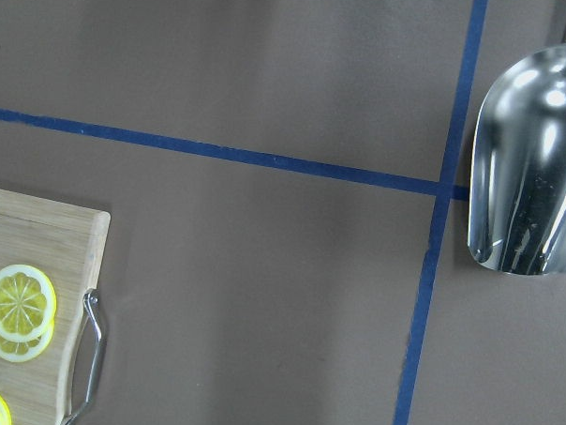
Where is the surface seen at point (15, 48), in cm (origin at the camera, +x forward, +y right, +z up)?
(36.7, -22.9, 14.0)

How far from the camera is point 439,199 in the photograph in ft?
1.031

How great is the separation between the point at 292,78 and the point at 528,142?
170 millimetres

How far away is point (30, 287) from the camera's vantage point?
1.090 ft

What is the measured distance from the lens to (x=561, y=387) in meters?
0.299

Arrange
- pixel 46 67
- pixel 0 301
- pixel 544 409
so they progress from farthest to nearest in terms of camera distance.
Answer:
pixel 46 67 > pixel 0 301 > pixel 544 409

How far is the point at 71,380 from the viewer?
0.344 m

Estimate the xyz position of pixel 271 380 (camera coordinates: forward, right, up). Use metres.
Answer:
(0.328, -0.009, -0.127)

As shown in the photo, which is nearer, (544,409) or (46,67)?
(544,409)

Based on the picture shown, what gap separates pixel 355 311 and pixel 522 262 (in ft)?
0.387

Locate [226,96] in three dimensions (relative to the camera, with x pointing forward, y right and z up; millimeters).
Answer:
(339, -44, 91)

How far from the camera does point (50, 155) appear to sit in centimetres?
35.9

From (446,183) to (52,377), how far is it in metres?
0.332

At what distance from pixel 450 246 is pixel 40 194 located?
1.073 ft

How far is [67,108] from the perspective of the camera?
0.358m

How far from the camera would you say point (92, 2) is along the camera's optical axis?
35.8 centimetres

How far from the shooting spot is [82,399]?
34.6 centimetres

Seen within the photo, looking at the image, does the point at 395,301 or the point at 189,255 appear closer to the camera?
the point at 395,301

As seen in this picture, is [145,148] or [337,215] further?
[145,148]

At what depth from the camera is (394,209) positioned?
12.53 inches

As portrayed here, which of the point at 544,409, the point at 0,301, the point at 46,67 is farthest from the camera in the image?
the point at 46,67

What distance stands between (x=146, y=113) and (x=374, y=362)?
26.0 cm

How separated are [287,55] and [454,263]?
7.80 inches
